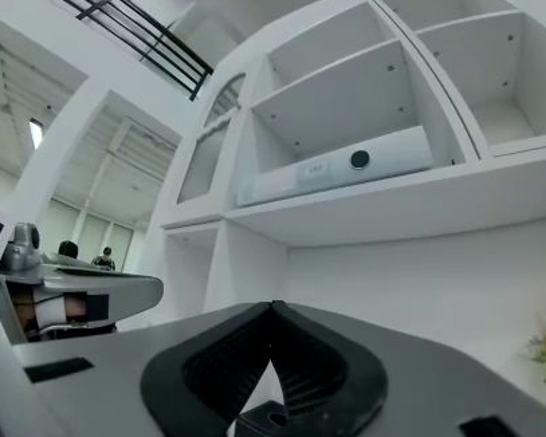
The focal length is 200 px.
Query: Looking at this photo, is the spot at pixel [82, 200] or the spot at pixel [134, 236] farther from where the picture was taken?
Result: the spot at pixel [134, 236]
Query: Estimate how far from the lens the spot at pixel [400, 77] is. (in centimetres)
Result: 34 cm
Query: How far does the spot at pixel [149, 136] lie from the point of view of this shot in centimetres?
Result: 207 cm
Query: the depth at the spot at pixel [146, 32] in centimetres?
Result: 153 cm
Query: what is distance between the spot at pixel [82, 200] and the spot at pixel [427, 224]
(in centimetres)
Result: 660 cm
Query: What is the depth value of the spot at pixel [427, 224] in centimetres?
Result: 30 cm
